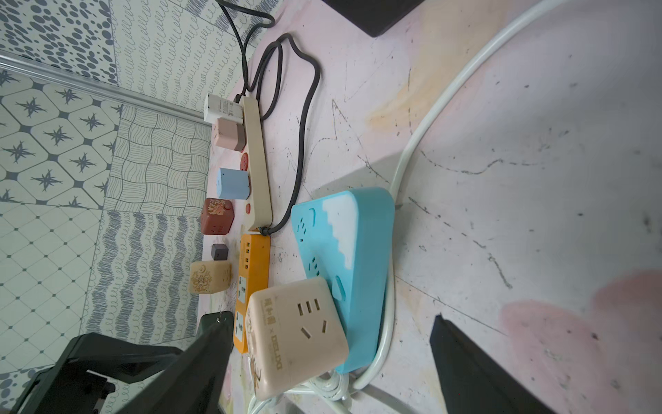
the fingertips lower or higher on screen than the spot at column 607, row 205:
lower
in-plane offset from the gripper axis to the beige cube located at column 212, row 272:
left by 22.9cm and down by 22.9cm
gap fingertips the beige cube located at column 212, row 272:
43.2cm
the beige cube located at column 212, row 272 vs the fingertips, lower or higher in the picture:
higher
